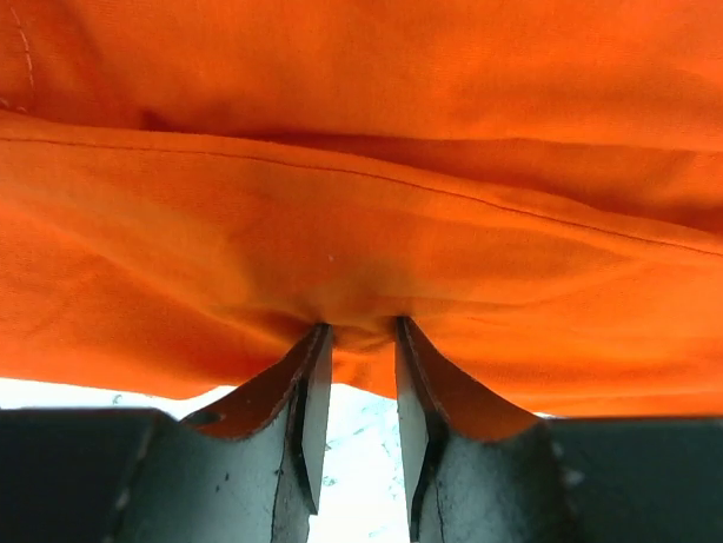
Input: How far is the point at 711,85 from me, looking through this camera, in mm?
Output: ~113 millimeters
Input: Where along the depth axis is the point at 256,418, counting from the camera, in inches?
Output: ~2.9 inches
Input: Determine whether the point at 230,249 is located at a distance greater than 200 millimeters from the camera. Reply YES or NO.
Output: NO
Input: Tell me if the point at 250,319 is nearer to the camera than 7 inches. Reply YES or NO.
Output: YES
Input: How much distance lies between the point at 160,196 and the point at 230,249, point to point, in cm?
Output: ~2.1 centimeters
